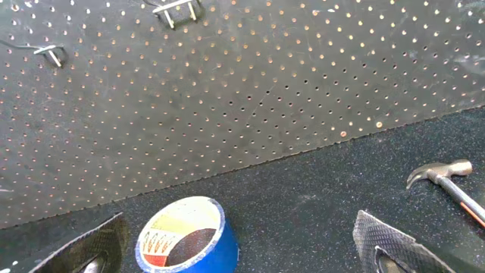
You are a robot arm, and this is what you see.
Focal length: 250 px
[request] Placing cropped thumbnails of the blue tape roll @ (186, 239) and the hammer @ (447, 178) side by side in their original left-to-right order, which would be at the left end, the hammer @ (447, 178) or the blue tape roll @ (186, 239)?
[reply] the blue tape roll
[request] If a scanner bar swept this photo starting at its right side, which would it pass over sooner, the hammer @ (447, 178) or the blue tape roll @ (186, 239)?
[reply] the hammer
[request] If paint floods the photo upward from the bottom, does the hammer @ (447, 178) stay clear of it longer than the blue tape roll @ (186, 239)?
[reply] yes
